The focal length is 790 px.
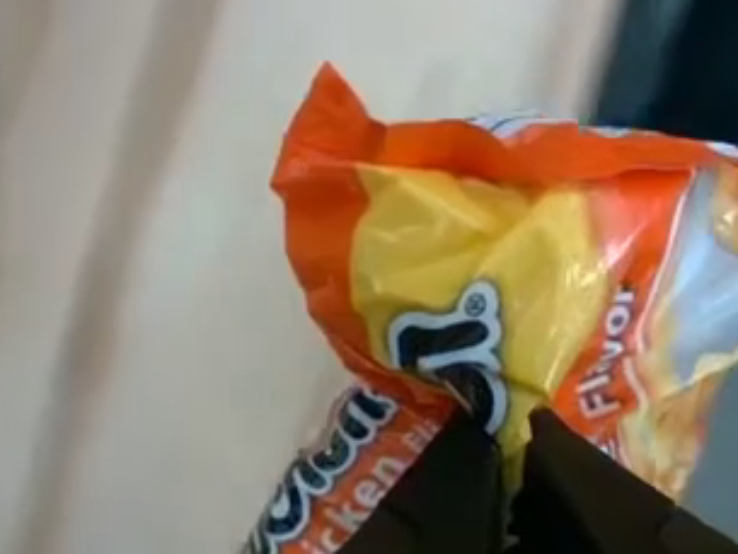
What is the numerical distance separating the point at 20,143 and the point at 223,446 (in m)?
0.107

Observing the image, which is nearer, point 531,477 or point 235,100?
point 531,477

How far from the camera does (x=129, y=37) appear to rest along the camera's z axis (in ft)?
0.734

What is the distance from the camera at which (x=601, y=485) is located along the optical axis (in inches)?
3.04

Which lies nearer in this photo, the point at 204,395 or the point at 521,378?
the point at 521,378

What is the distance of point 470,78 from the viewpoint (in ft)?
0.903

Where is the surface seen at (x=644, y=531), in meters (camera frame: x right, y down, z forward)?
(0.024, 0.022, 0.066)

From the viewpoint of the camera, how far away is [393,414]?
4.23 inches

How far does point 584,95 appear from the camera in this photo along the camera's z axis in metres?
0.293

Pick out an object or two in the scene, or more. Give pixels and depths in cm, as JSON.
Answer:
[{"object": "orange-yellow noodle packet", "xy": [550, 315], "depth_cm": 9.6}]

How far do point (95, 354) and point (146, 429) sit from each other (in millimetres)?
28

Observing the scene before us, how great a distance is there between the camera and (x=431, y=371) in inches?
3.80

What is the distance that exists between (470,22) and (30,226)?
156mm

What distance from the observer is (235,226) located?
0.802 ft

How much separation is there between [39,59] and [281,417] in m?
0.127

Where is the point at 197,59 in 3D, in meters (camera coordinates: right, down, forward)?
(-0.049, -0.063, 0.233)

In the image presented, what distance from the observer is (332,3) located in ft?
0.817
